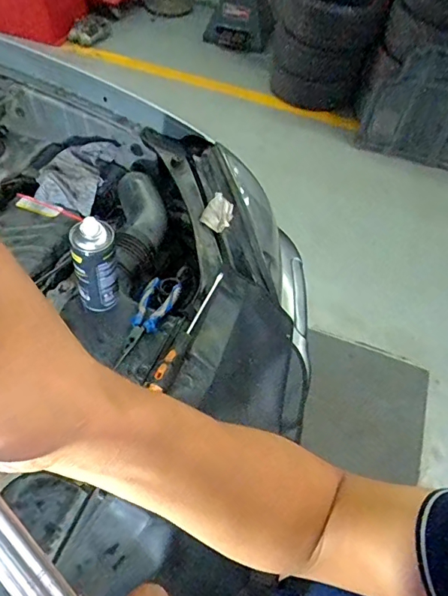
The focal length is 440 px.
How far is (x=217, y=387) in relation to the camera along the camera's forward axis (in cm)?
74.8

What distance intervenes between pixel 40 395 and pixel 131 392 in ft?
0.19

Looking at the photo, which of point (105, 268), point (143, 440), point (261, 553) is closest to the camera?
point (143, 440)

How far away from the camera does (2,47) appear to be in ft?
3.48

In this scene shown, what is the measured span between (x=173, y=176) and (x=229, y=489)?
0.77 metres

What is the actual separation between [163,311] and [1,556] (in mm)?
588

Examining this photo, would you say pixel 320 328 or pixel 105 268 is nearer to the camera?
pixel 105 268

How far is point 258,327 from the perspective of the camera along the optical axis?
859 millimetres

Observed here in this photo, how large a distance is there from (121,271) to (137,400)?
604 millimetres

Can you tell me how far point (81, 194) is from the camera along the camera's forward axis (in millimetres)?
985

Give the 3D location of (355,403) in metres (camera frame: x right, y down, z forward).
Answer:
(0.533, 0.426, 1.792)

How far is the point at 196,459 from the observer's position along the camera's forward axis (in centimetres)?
24.8

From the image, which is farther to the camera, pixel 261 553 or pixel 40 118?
pixel 40 118

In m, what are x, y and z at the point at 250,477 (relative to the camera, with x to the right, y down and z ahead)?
(0.017, 0.113, 0.281)

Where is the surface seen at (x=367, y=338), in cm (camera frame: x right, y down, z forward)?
(65.4, 18.7, 202.6)

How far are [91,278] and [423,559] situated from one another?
1.839ft

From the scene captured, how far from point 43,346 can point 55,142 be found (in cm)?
105.7

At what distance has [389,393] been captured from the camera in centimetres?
179.7

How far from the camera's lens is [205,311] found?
76.8 centimetres

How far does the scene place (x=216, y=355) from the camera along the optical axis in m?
0.77

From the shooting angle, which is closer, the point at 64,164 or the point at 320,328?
the point at 64,164

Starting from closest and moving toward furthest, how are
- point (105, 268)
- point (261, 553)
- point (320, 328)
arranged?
point (261, 553), point (105, 268), point (320, 328)

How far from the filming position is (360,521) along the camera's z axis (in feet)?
1.02
